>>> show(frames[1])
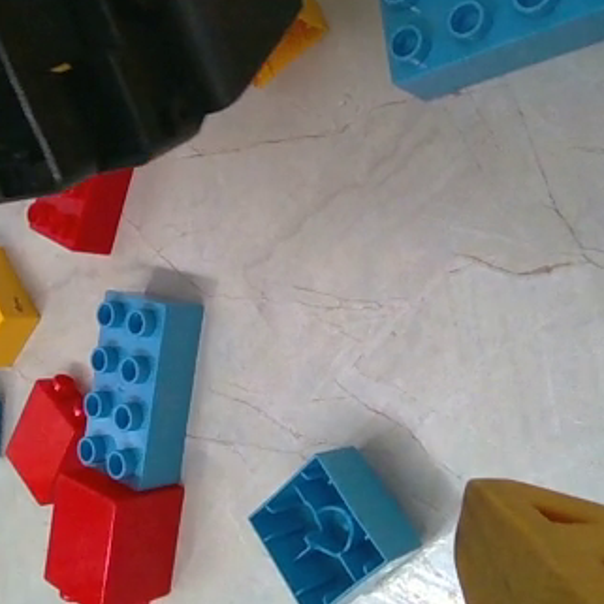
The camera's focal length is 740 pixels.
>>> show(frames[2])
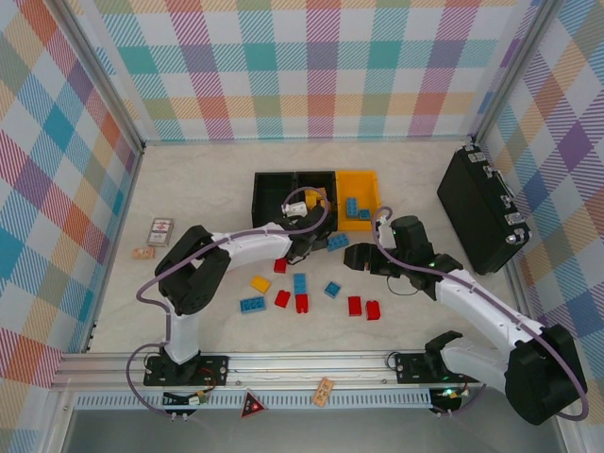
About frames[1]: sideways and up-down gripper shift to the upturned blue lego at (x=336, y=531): Right by 3.4 cm; down by 8.9 cm.
